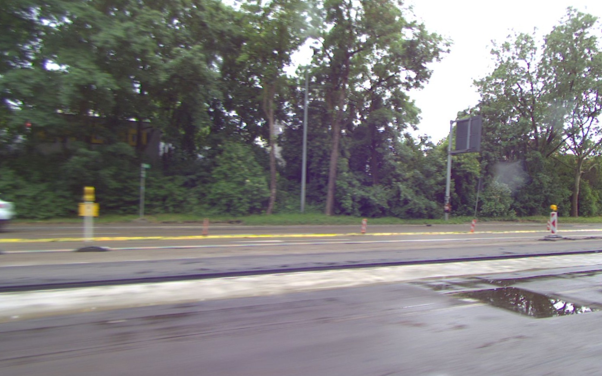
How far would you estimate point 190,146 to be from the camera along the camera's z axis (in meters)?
34.8

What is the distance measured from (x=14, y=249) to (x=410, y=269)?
9.46 m

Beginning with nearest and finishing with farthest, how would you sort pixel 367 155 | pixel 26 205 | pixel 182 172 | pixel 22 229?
pixel 22 229 < pixel 26 205 < pixel 182 172 < pixel 367 155

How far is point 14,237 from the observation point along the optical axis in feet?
43.5

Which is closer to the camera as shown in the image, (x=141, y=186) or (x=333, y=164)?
(x=141, y=186)

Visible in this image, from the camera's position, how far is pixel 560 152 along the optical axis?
41316 millimetres

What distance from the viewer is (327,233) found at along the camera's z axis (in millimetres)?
17443

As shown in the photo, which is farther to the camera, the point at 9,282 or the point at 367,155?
the point at 367,155

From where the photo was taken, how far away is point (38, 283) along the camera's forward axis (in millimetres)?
7363

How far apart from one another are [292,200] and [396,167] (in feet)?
26.8

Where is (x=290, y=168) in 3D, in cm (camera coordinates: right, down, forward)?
(-69, -136, 3097)

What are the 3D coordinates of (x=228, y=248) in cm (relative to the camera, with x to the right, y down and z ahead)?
(-191, 156, 1138)

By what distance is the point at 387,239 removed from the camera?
49.7 ft

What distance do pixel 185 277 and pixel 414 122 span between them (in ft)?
101

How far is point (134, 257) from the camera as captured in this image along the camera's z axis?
9.70 metres

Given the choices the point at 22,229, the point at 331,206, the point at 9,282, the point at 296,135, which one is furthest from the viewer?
the point at 296,135

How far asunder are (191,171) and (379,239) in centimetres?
1413

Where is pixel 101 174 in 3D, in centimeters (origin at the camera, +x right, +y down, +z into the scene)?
(-1002, -60, 2264)

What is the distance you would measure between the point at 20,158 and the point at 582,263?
2744 centimetres

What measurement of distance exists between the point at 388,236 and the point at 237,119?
58.9 feet

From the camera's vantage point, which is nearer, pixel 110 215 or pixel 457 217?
pixel 110 215

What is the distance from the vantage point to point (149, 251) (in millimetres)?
10697

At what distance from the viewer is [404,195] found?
1186 inches
